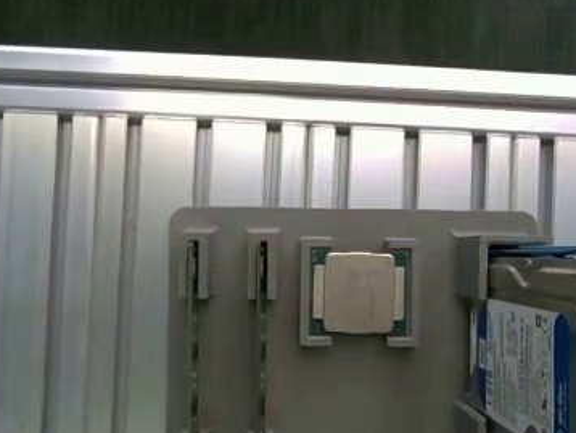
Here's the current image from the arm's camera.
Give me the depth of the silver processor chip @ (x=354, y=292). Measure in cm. 34.1 cm
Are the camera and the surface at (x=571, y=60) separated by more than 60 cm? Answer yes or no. yes
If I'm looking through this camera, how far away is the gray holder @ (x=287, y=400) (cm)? 34.9 cm
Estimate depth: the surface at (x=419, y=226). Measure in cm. 35.9 cm
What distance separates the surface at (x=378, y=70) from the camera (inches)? 14.6 in
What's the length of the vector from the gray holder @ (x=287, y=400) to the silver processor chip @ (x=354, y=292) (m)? 0.071 m
